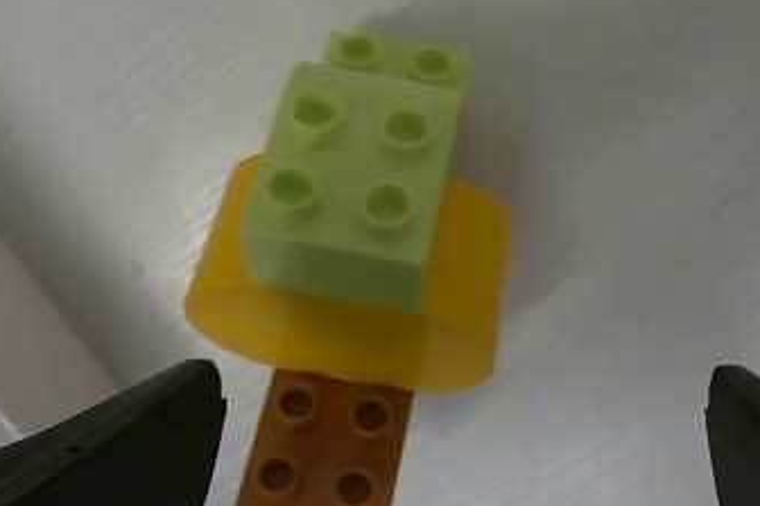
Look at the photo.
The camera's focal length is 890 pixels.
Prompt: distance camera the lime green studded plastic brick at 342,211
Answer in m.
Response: 0.151m

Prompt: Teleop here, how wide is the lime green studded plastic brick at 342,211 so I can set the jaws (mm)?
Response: 31mm

